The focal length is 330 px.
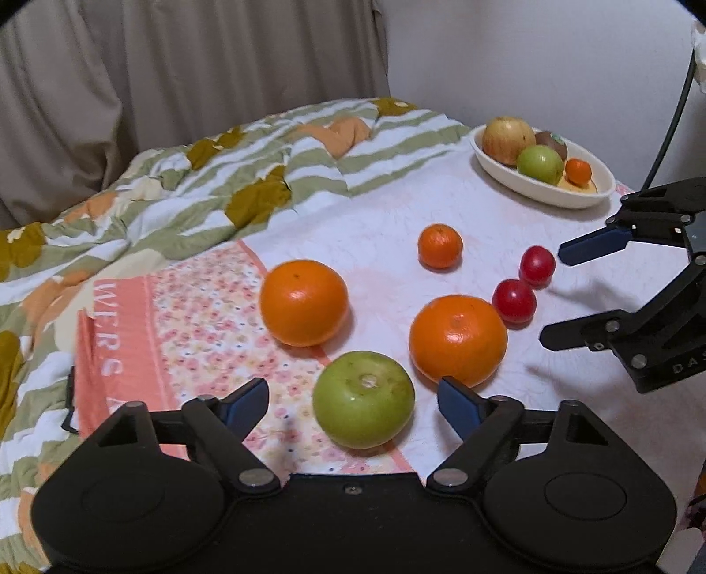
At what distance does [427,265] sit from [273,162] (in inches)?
26.43

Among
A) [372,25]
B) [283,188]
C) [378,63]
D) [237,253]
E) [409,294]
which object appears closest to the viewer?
[409,294]

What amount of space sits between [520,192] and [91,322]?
0.450m

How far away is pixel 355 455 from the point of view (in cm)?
17.3

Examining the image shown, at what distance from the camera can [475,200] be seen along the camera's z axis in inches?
12.54

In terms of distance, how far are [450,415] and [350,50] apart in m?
1.571

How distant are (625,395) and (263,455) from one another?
24.8 cm

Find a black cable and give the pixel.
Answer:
(677, 113)

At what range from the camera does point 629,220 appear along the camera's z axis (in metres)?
0.154

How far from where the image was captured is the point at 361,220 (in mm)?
306

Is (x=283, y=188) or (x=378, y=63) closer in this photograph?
(x=283, y=188)

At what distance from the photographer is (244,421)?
0.119 meters

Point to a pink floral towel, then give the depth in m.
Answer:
[185,318], 0.247 m

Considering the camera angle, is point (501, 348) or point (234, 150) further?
point (234, 150)

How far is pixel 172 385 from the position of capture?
0.206 m

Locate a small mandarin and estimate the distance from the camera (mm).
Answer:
[440, 247], 243 mm

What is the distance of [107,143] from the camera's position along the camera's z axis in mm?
772

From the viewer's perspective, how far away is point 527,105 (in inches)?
31.03

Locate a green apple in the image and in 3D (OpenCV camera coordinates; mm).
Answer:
[364, 399], at (5, 42, 149)

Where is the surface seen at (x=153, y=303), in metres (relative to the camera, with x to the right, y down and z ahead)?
(-0.185, -0.004, 0.266)

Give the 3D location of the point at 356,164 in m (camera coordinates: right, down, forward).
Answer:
(0.007, -0.364, 0.781)
